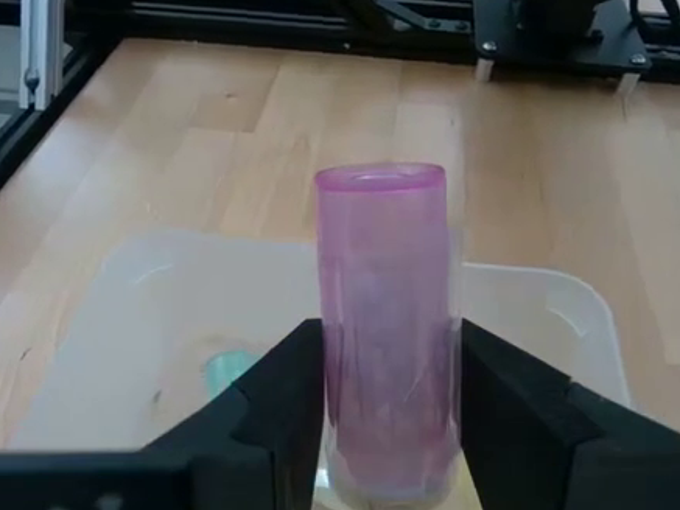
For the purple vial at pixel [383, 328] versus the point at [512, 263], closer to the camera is the purple vial at pixel [383, 328].
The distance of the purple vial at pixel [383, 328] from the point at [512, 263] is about 20.1 centimeters.
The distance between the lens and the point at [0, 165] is 31.5 centimeters.
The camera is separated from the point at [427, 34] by 38.7 centimeters.
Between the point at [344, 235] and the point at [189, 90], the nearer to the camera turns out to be the point at [344, 235].
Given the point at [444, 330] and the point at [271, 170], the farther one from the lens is the point at [271, 170].
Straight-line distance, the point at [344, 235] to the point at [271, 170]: 23.8 centimeters.
